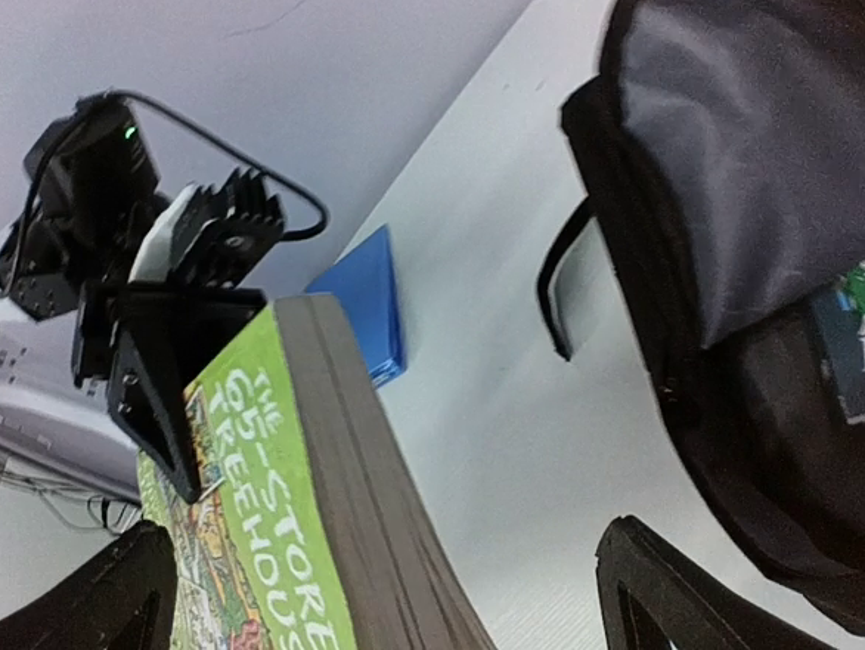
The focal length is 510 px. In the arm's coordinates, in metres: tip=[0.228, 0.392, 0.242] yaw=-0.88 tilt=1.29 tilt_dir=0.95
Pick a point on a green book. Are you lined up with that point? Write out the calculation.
Green book: at (307, 550)
Going straight down, the gripper lands at: (677, 591)
Offset right in the picture ≈ -0.042 m
Offset up in the picture ≈ 0.007 m
Picture right, in the arm's axes = (cos(yaw), sin(yaw)) = (cos(-0.88), sin(-0.88)) = (0.637, -0.771)
Picture up, in the arm's axes = (-sin(yaw), cos(yaw)) = (0.771, 0.637)
Move = offset right × picture right + offset up × picture up = -0.042 × (0.637, -0.771) + 0.007 × (0.771, 0.637) = (-0.021, 0.037) m
Goal = tip + move = (0.228, 0.392) + (-0.021, 0.037) = (0.207, 0.429) m
Length of the move = √((-0.021)² + 0.037²) = 0.043 m
Lined up (within 0.02 m)? 0.043 ≥ 0.02, so no
